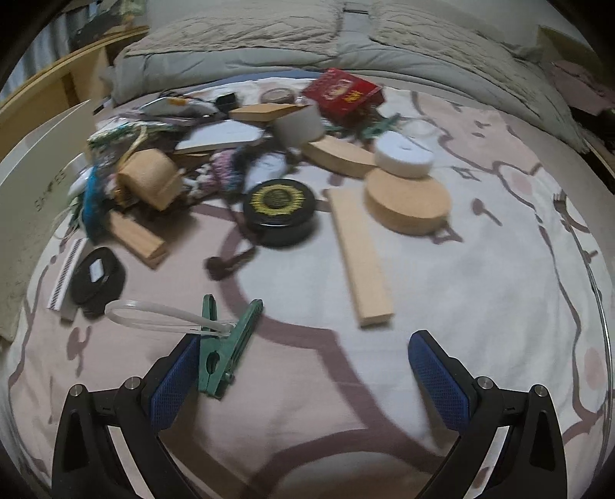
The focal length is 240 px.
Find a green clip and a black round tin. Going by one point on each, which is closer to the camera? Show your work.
Green clip: pixel (221, 354), depth ≈ 9.7 cm
Black round tin: pixel (278, 208), depth ≈ 13.8 cm
Comparison: 9.7 < 13.8
Closer: green clip
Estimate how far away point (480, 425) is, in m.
0.043
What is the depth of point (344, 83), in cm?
20.0
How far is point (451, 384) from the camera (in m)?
0.065
